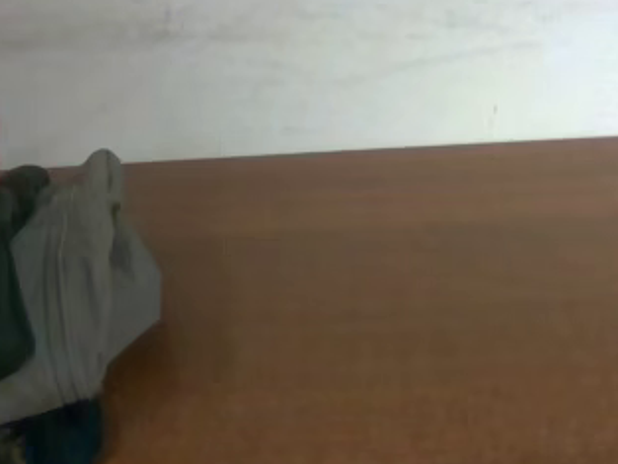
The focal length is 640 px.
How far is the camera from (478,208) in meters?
0.510

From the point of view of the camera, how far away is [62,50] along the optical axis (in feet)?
1.956

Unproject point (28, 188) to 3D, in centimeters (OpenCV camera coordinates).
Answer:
(-17.0, -2.6, 39.8)

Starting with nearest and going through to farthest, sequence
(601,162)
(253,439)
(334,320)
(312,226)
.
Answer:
(253,439), (334,320), (312,226), (601,162)

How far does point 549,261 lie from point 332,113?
26.4 cm

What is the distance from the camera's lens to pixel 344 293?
1.395ft

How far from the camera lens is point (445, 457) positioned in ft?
0.989

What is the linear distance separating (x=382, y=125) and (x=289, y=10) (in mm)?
136

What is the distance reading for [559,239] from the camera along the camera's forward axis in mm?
459

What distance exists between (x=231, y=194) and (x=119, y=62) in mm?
166

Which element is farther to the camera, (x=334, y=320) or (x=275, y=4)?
(x=275, y=4)

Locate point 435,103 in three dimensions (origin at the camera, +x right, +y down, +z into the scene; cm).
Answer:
(12.0, -12.2, 60.3)

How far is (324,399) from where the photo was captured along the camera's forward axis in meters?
0.341

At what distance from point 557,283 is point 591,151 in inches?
8.94

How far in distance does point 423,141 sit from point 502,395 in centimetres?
33.8

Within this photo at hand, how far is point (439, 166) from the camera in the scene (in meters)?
0.582

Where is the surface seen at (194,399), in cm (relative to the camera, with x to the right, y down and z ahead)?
(-6.1, 9.1, 35.0)

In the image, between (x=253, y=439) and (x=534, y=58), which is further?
(x=534, y=58)

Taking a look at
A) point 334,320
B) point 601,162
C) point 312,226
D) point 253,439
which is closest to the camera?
point 253,439

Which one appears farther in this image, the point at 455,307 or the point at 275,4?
the point at 275,4

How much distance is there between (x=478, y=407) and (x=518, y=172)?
28.9 cm

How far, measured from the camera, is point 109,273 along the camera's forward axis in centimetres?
33.7

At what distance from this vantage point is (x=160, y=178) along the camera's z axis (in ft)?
1.992
